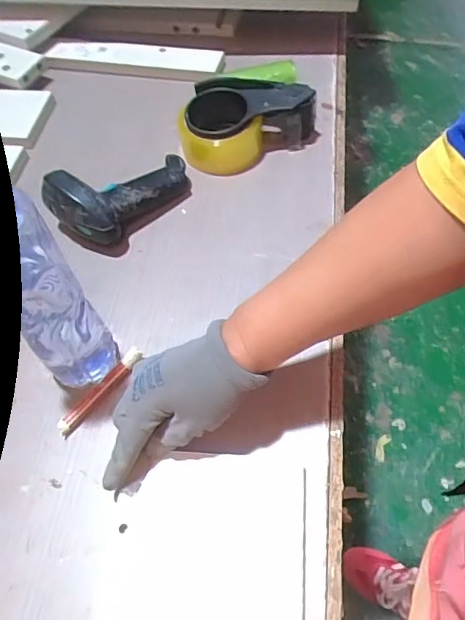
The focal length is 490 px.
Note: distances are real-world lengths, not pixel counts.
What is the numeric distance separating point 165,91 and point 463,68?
213.5 centimetres

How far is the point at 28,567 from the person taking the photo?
1.257 feet

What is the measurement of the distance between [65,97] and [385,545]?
1.095 metres

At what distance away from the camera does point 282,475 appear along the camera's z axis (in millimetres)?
409

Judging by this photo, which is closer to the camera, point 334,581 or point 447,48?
point 334,581

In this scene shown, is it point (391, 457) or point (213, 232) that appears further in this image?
point (391, 457)

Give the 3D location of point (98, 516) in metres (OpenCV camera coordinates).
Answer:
(-0.108, 0.167, 0.399)

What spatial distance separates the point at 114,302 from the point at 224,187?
0.644ft

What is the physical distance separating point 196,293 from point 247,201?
130mm

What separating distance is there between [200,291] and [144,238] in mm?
94

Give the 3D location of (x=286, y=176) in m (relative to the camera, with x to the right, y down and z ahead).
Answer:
(0.064, -0.161, 0.592)

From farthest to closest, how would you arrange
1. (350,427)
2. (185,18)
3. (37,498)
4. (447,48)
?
(447,48)
(350,427)
(185,18)
(37,498)

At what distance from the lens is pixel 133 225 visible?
1.829 ft

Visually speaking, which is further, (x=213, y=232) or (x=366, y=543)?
(x=366, y=543)

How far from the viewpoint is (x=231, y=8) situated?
2.288 ft

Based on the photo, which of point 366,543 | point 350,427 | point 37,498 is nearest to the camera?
point 37,498

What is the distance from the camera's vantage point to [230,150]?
0.589 metres

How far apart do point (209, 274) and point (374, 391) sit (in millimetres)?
895

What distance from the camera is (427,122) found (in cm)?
199.3

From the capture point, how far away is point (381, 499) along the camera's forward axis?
1150 mm

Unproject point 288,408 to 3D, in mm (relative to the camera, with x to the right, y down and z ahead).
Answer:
(50, 87, 439)

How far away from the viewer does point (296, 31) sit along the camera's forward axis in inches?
29.21

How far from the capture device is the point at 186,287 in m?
0.526
